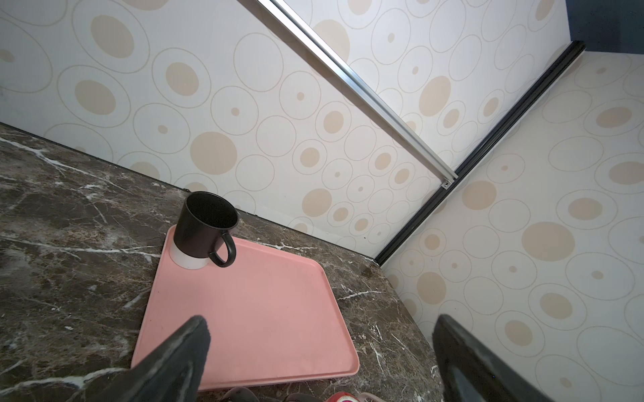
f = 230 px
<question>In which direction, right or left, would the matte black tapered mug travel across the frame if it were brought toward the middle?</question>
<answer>right</answer>
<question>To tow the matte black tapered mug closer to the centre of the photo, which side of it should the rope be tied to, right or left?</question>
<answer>right</answer>
